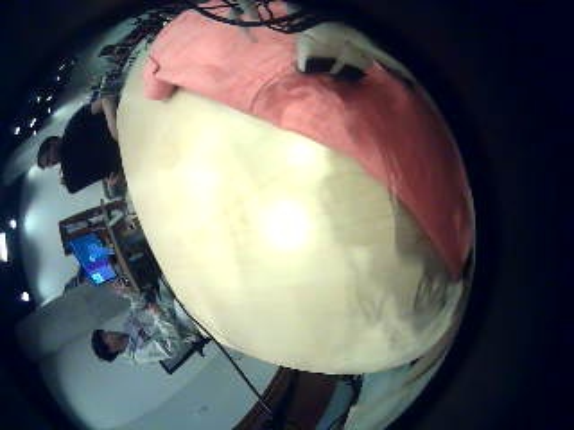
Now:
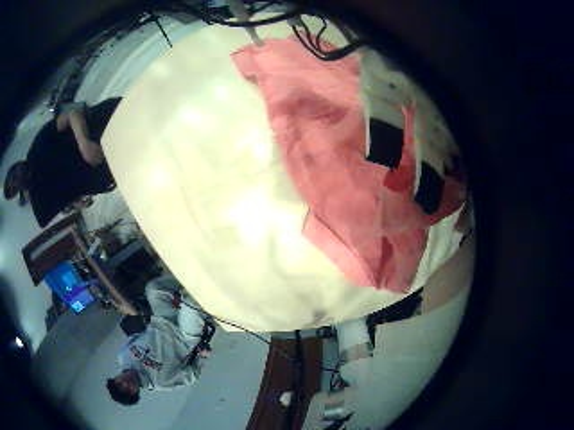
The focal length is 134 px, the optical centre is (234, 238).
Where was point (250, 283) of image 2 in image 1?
[199, 243]
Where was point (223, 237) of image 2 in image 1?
[163, 155]
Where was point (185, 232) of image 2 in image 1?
[142, 166]
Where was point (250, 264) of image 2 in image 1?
[192, 195]
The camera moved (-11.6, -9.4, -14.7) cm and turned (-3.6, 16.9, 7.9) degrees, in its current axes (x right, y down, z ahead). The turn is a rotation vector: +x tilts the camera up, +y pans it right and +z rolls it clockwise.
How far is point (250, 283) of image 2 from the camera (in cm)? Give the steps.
In image 1: (199, 243)
Lens distortion: small
Corrected for the turn = (199, 243) rotated by (3.6, -16.9, -7.9) degrees = (153, 243)
Shift in x = 153 - 250 = -97 px
Pixels from centre = 153 - 234 = -81 px
Depth = (focal length * move right - pixels from centre * move ahead) / shift = (134 * (-11.6) - (-81) * (-14.7)) / (-97) = (-1554.4 - 1190.7) / (-97) = -2745.1 / (-97) = 28.3 cm
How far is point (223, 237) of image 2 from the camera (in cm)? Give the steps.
In image 1: (163, 155)
Lens distortion: too large to triangulate
Estimated depth ~ 24.5 cm
